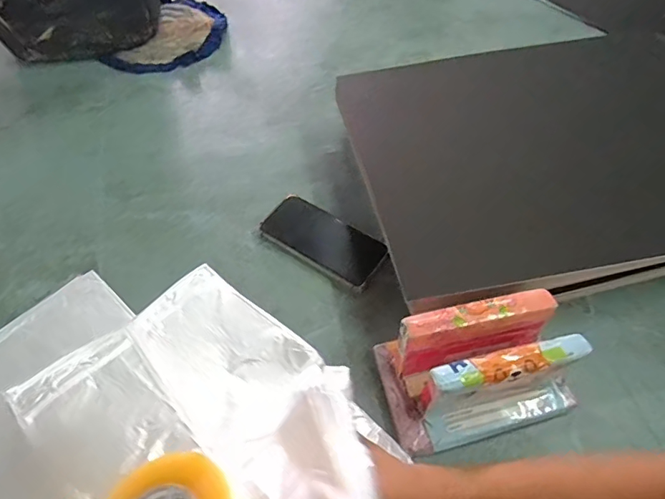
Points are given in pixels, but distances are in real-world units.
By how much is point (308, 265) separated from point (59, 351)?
0.997ft

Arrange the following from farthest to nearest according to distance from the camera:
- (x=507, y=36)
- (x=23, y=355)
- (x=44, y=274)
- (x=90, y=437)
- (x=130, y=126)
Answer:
(x=507, y=36) → (x=130, y=126) → (x=44, y=274) → (x=23, y=355) → (x=90, y=437)

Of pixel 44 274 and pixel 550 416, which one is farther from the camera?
pixel 44 274

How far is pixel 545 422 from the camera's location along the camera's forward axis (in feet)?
1.673

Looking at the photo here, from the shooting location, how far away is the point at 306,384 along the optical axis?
48.6 centimetres

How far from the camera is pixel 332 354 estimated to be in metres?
0.553

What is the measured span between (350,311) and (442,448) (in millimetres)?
179

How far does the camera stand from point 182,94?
83.4cm

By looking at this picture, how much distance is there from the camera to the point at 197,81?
33.79 inches

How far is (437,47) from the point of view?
2.811ft

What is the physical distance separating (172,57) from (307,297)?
22.59 inches

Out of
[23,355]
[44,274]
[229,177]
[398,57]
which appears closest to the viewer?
[23,355]

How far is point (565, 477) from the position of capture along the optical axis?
0.364 meters

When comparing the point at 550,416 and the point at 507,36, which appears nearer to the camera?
the point at 550,416

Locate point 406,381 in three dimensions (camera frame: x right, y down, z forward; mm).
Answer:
(77, 137, 503)

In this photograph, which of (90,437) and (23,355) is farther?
(23,355)

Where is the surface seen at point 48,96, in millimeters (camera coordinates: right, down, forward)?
(-492, -265, 826)

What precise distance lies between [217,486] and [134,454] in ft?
0.389

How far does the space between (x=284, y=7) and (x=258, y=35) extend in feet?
0.357

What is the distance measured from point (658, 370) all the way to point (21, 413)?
0.688 m

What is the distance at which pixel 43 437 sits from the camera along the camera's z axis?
464mm

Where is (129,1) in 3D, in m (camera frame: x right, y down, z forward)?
(-0.357, -0.434, 0.837)

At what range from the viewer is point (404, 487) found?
0.401 m
